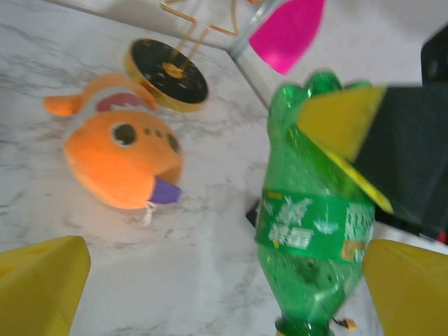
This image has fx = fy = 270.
### What distance separates the surface at (142, 47) from the camera?
45.6 centimetres

### Quick one: depth of the orange fish toy near (119, 157)?
22.9 centimetres

### how far the surface at (284, 26) from the orange fish toy near (119, 157)
30.3 centimetres

### Let me know the depth of the surface at (76, 122).
24.3 centimetres

